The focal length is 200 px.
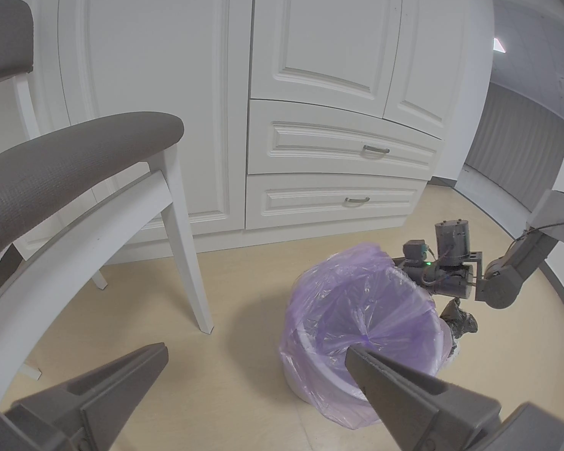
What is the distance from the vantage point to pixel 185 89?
0.338 m

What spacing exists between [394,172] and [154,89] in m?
0.758

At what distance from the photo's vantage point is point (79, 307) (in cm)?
35.3

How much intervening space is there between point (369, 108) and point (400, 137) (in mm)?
174

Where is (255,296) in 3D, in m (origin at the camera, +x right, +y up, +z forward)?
(-0.070, -0.193, 0.509)

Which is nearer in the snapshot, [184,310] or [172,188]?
[172,188]

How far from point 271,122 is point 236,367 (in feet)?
1.832

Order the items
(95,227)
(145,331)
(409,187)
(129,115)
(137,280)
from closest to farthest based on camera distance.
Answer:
(95,227) → (129,115) → (145,331) → (137,280) → (409,187)

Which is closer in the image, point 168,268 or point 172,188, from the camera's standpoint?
point 172,188

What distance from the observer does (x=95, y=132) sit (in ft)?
0.325

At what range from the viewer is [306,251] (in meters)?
0.692

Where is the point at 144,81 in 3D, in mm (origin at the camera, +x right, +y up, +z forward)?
(-259, 302, 293)

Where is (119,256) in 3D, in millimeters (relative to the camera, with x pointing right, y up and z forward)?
(-517, -85, 497)

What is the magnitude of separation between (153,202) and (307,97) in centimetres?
43.3

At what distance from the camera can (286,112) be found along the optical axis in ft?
1.441

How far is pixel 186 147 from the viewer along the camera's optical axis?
1.343ft

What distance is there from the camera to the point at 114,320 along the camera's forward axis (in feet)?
1.184

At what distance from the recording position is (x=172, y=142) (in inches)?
5.96

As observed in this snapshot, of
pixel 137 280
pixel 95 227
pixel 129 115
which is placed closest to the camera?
pixel 95 227

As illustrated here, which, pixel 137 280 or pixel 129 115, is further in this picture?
pixel 137 280

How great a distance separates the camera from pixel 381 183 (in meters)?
0.691

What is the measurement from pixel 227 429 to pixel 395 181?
89.5 centimetres

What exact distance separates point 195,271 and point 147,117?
22.3 centimetres
